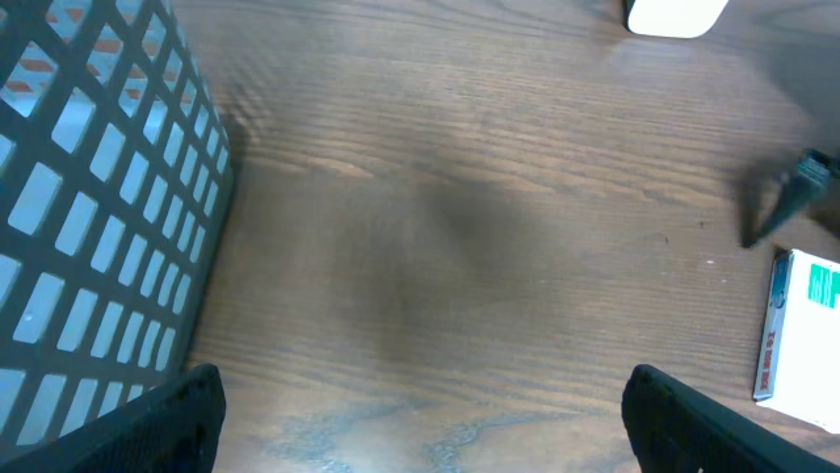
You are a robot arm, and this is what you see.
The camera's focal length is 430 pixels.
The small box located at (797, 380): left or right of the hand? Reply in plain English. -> Relative to the end effector, the small box located at (797, 380) falls on the right.
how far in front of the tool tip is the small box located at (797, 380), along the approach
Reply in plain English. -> To be level with the small box located at (797, 380), the gripper must still advance 15.5 centimeters.
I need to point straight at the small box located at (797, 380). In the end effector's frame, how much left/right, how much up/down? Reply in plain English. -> The alignment correction needed for the small box located at (797, 380) in the gripper's frame is 26.8 centimeters to the right and 15.2 centimeters down.
